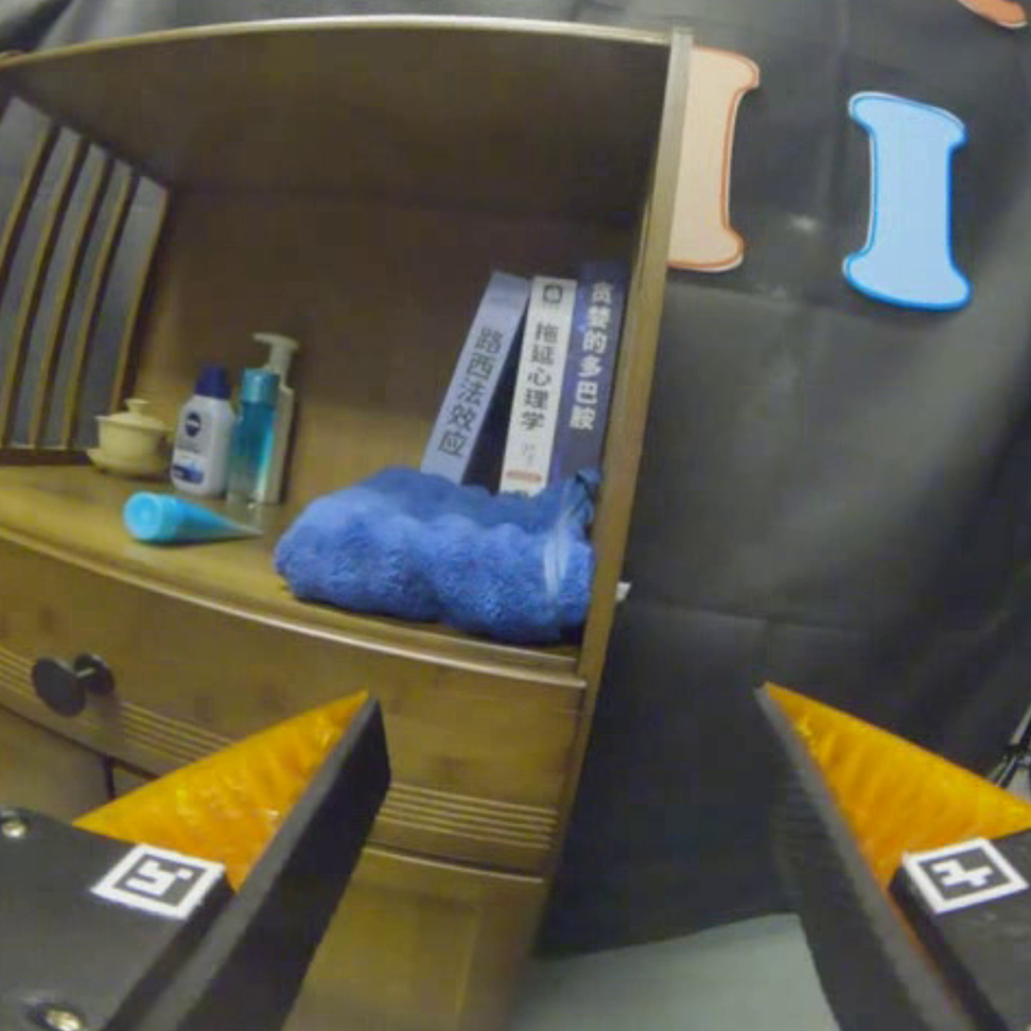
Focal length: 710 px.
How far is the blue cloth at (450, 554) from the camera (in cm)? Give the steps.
Physical size ~ 17.4 cm
Edge pixels: (275, 548), (591, 559)
Apparent size = sqrt((591 - 275)**2 + (559 - 548)**2) = 316 px
Depth = focal length * physical size / apparent size = 710 * 17.4 / 316 = 39.1 cm
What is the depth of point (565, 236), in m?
0.769
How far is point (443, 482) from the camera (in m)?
0.535
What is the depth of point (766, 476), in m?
0.829
